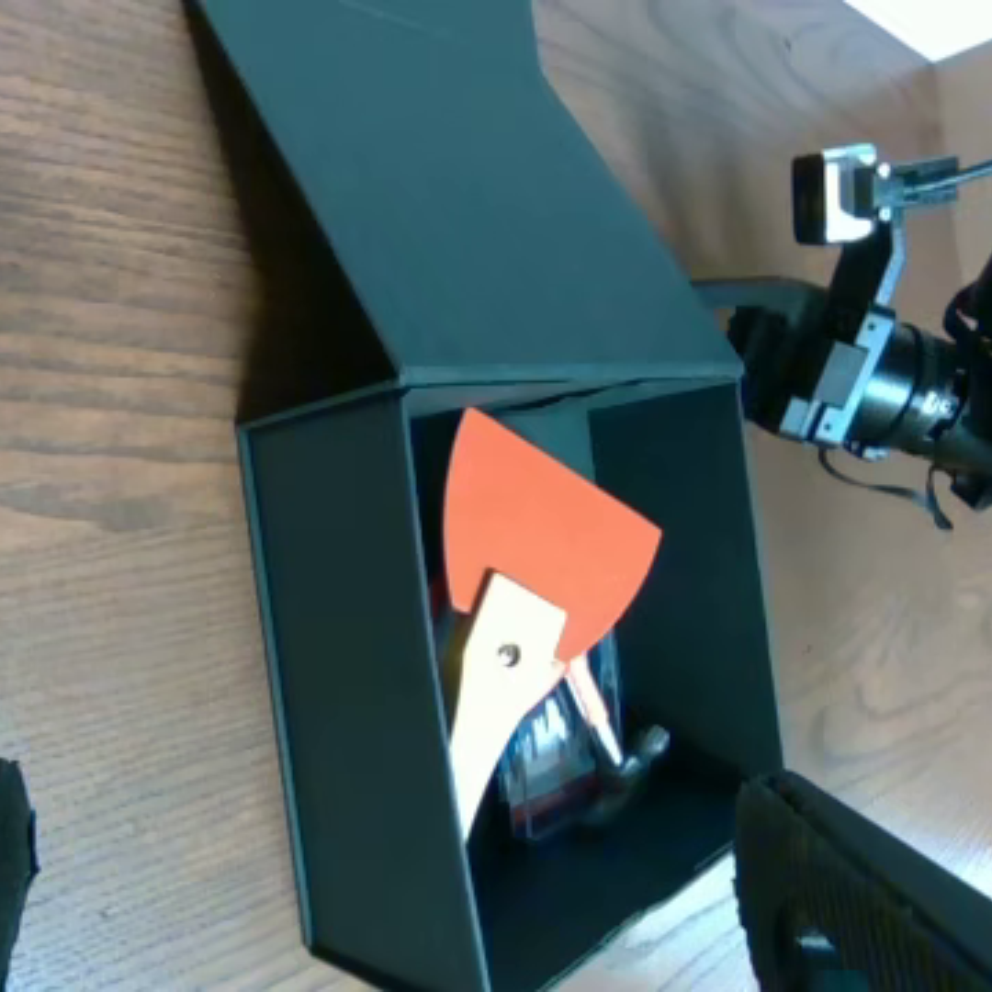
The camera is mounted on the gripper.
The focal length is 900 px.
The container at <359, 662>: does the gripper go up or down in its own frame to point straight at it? down
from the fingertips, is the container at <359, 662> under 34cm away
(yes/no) yes
